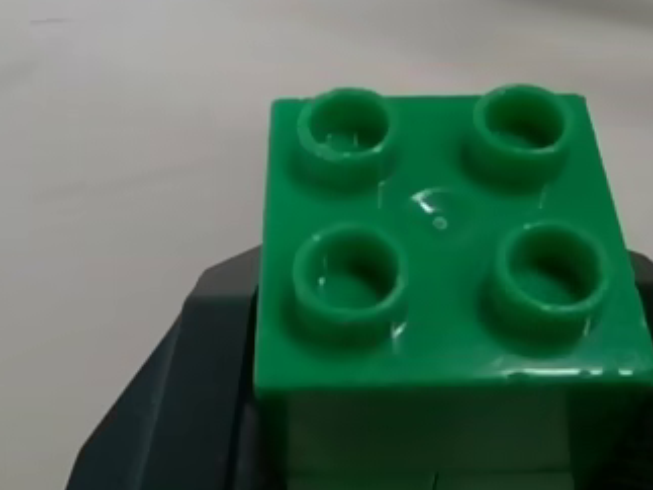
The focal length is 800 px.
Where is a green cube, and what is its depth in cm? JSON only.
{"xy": [453, 320], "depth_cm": 6.7}
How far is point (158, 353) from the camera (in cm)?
7.3
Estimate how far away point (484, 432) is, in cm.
7.1
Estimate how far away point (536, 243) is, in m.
0.070
